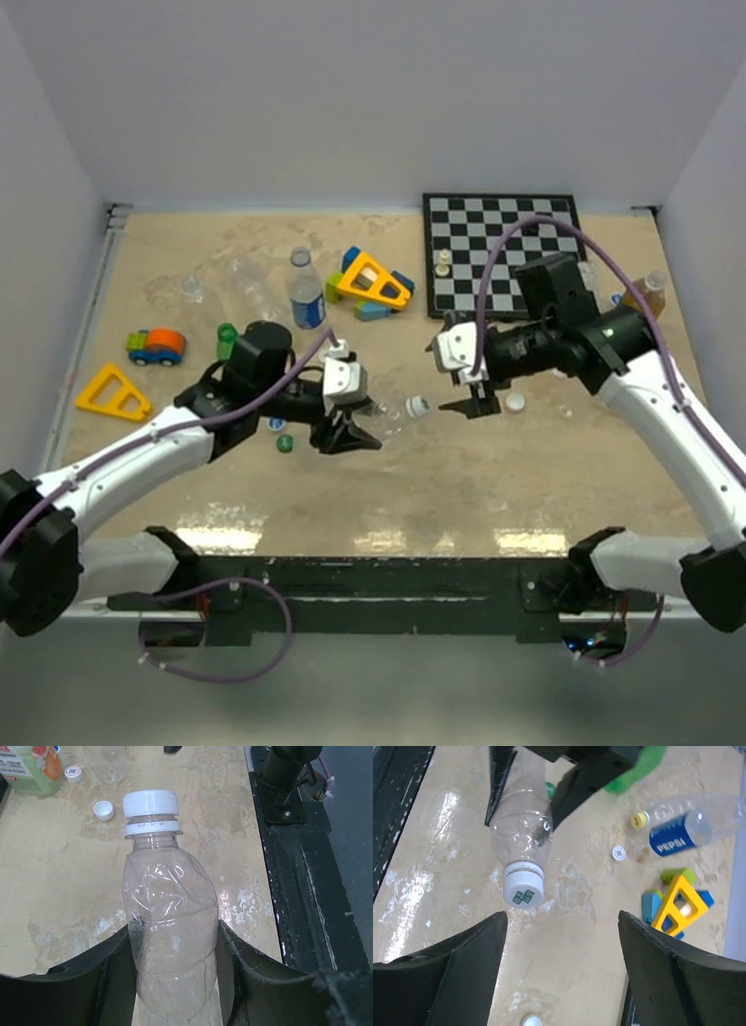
Does the gap between the lens and the white bottle cap located at 523,889 exceed 10 cm?
=> yes
Say the depth of the spot at 469,866. [centimetres]
=> approx. 35.3 cm
Find the distance between the spot at 590,924 and the camera. [centimetres]
=> approx. 42.3 cm
closer to camera: the spot at 566,882 or the spot at 733,811?
=> the spot at 733,811
For the spot at 466,845 and the spot at 689,760, whose distance to the camera is larger?
=> the spot at 689,760
What is the distance between the camera and the spot at 617,1001? [centimetres]
=> approx. 43.0 cm
